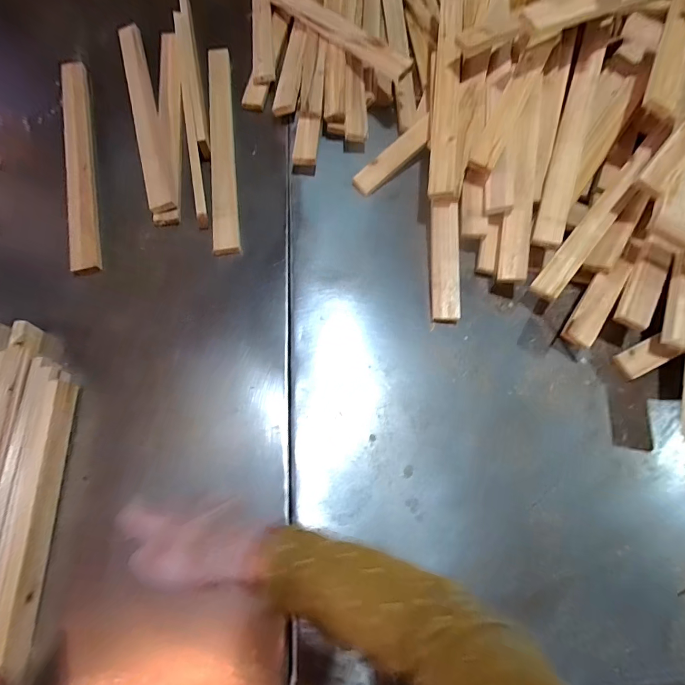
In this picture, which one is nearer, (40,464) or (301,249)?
(40,464)

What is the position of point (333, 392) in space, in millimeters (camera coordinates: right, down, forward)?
(-13, 70, 525)

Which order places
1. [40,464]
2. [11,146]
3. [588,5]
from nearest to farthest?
[40,464] < [588,5] < [11,146]

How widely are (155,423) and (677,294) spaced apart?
29.77 inches

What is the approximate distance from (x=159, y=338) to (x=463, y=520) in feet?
1.598

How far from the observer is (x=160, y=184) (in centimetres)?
61.0

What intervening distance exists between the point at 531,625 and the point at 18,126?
1.081 metres

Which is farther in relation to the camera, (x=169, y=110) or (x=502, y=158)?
(x=169, y=110)

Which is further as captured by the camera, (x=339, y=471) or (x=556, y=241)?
(x=556, y=241)

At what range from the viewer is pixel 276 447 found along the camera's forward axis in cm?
49.4

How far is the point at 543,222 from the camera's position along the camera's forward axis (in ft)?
1.832

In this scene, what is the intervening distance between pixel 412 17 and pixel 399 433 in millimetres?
860

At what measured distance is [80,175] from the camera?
618mm

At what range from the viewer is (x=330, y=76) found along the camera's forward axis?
67.5cm

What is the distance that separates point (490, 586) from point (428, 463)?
5.96 inches

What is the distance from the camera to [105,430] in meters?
0.511

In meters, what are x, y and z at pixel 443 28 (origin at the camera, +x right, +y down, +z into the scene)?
(0.178, -0.553, 0.657)

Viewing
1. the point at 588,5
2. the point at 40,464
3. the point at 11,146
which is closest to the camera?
the point at 40,464

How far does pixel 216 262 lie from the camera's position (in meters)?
0.596

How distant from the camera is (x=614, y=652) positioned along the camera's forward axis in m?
0.422

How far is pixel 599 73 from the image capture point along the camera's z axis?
62.6 centimetres

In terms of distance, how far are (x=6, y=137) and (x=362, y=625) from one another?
0.905m

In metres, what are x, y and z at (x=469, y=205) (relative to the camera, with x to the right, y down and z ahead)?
(0.202, -0.217, 0.593)
